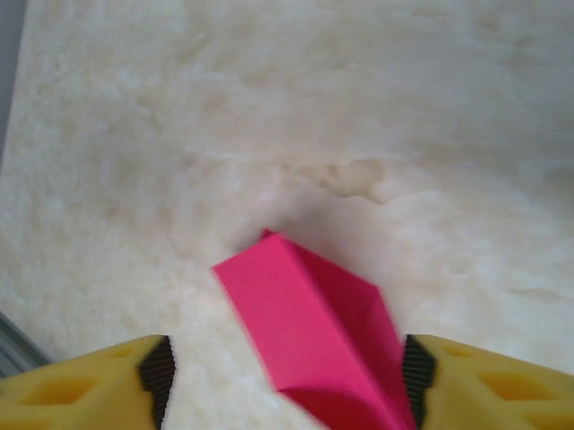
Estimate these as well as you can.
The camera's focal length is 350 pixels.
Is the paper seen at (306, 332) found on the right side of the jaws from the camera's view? Yes
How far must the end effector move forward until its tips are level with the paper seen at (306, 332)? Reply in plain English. About 7.7 cm along the axis.
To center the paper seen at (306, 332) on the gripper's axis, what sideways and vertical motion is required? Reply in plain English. Shift 1.0 cm right and 6.7 cm down.
